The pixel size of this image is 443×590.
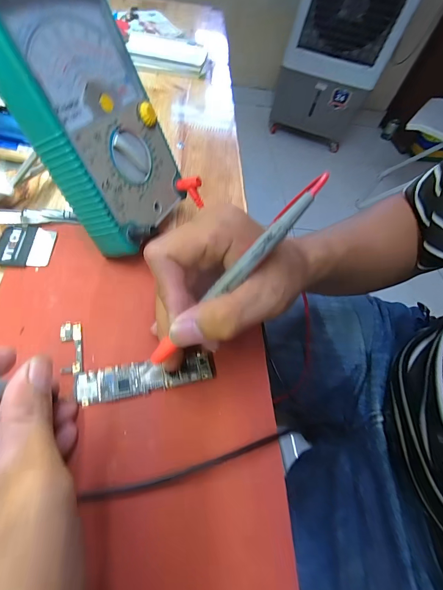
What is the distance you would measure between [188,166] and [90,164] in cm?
18.2

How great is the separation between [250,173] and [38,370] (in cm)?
201.3

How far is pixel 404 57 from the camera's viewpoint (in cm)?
181.8

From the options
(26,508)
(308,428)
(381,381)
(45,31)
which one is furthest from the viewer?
(308,428)

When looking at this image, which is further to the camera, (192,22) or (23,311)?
(192,22)

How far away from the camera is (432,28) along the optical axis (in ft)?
6.04

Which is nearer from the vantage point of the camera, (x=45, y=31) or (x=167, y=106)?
(x=45, y=31)

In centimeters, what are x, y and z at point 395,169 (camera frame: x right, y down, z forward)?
(95.4, -71.5, 179.9)

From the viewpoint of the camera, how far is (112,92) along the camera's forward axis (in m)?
0.21

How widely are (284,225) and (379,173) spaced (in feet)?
6.48

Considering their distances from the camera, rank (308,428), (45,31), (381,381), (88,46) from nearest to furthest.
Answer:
(45,31) < (88,46) < (381,381) < (308,428)

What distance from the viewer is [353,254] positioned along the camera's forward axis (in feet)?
0.89

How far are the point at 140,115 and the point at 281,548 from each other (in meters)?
0.29

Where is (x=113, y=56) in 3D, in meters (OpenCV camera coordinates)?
(-0.081, -0.178, 0.208)

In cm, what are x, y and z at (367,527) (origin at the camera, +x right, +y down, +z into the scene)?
(13.5, 21.8, 34.1)

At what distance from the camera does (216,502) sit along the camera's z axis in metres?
0.18

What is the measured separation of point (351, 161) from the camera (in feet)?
6.69

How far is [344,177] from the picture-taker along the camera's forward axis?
6.721 ft

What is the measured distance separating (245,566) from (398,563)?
0.24 metres

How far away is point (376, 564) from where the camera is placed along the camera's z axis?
12.75 inches

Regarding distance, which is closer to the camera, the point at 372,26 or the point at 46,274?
the point at 46,274

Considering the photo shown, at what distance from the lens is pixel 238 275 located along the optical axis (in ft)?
0.57

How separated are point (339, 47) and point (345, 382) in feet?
5.76
